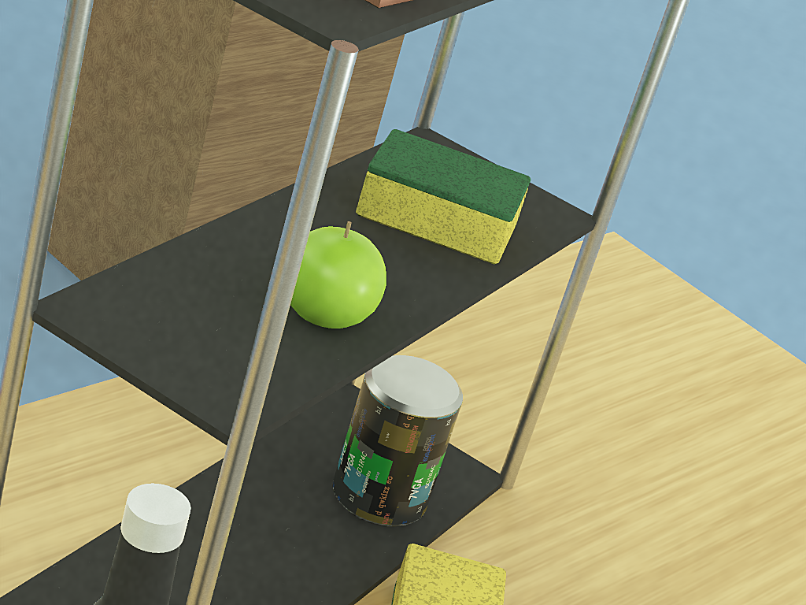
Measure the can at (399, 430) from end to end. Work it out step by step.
Physical span ~ 12.6 cm
Edge pixels: (369, 521), (423, 359)
Apparent span = sqrt((423 - 369)**2 + (521 - 359)**2) = 171 px
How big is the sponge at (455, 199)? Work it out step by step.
Physical span ~ 10.5 cm
Edge pixels: (368, 169), (516, 221)
Apparent span = sqrt((516 - 368)**2 + (221 - 169)**2) = 157 px
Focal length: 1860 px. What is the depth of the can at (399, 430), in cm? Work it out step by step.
Distance from the camera = focal length * physical span / apparent span = 1860 * 12.6 / 171 = 137.1 cm
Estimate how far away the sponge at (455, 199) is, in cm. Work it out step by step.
Distance from the camera = focal length * physical span / apparent span = 1860 * 10.5 / 157 = 124.4 cm
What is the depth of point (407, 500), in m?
1.368
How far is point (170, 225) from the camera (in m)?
2.506
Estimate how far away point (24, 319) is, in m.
1.068
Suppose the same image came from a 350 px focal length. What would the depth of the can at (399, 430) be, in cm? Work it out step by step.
Distance from the camera = focal length * physical span / apparent span = 350 * 12.6 / 171 = 25.8 cm
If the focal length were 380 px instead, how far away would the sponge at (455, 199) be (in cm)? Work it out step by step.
Distance from the camera = focal length * physical span / apparent span = 380 * 10.5 / 157 = 25.4 cm
